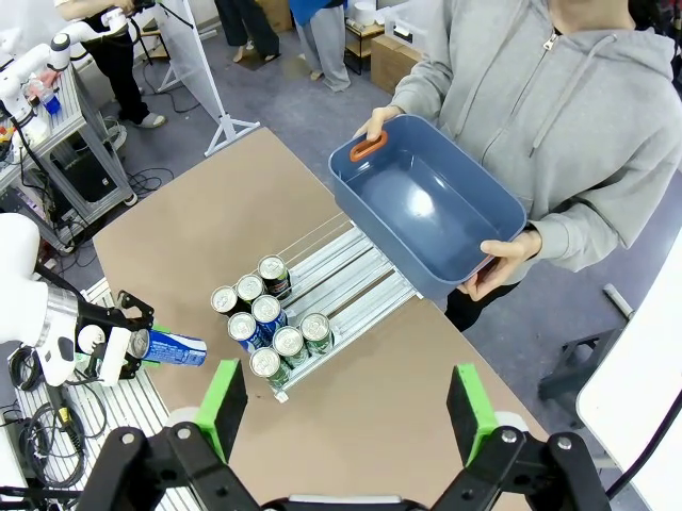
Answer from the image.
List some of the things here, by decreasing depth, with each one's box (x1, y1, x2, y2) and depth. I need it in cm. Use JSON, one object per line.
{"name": "cardboard box", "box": [371, 35, 421, 94], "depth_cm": 208.5}
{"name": "white plastic container", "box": [385, 0, 434, 52], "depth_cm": 192.2}
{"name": "grey metal cart", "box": [0, 68, 137, 252], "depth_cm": 139.5}
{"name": "silver metal rack", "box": [273, 226, 416, 402], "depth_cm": 82.8}
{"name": "black soda can", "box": [258, 256, 291, 299], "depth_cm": 71.2}
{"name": "black soda can", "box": [211, 285, 250, 317], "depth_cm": 68.8}
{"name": "white table", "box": [577, 231, 682, 511], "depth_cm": 68.0}
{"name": "green soda can", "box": [299, 313, 334, 355], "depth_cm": 64.3}
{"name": "green soda can", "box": [273, 326, 309, 368], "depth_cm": 63.6}
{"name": "green soda can", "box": [250, 347, 290, 389], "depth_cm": 62.0}

